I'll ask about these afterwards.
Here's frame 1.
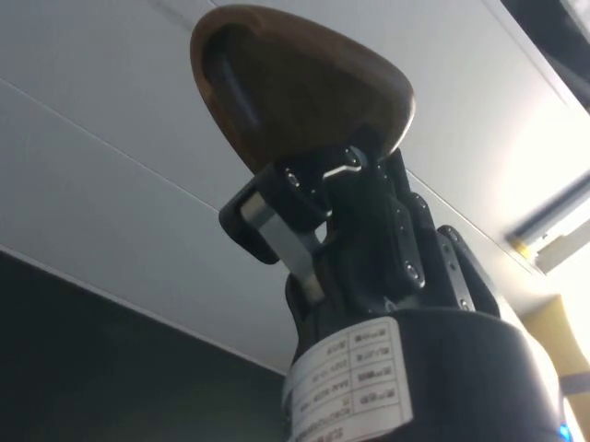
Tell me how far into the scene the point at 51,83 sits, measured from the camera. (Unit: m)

1.24

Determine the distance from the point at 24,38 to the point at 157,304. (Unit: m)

0.84

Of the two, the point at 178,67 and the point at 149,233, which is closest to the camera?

point at 178,67

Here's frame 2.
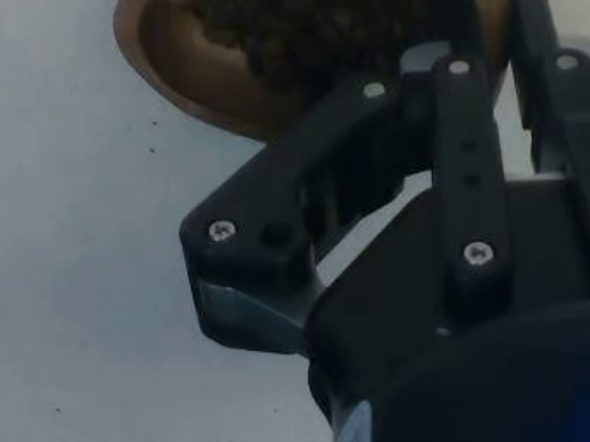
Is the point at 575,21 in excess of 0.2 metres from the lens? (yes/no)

Yes

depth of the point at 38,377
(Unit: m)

0.49

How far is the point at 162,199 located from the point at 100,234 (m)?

0.03

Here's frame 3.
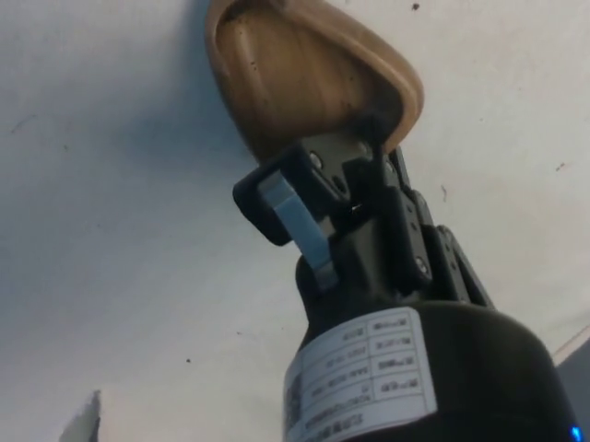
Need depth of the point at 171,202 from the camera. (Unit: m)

0.29

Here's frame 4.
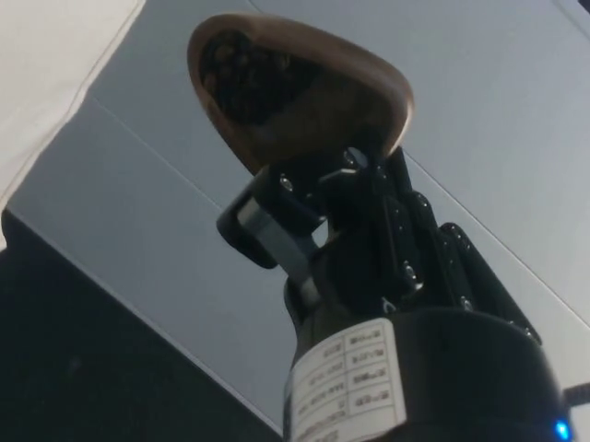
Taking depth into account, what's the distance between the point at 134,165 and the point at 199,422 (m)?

0.70

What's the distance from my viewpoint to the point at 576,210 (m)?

1.23

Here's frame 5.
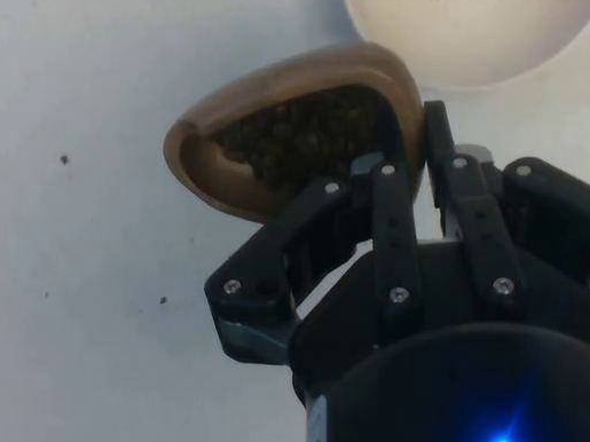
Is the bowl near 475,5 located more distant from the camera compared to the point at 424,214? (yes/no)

No

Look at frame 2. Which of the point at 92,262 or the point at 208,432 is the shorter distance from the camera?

point at 92,262

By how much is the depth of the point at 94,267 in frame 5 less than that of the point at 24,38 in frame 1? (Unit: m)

0.69

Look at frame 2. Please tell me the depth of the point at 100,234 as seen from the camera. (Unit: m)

0.42

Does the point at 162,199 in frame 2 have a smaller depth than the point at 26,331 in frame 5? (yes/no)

Yes

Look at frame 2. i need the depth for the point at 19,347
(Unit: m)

0.48

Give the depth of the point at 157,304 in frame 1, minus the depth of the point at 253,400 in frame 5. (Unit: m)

1.17

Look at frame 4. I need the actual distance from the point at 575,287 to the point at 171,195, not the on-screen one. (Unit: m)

0.98

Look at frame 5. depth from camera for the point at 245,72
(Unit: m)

0.39

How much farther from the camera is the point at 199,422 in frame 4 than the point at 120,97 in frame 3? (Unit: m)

1.26

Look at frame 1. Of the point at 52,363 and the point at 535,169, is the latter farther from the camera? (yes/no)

Yes

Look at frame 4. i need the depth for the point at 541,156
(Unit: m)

1.20

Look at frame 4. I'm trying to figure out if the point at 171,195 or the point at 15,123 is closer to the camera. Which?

point at 15,123

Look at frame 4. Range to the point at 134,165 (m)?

1.35

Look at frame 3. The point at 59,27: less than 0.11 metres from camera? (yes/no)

No

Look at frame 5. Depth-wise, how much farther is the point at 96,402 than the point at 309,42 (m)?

0.18

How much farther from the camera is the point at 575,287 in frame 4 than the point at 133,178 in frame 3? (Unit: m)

1.03

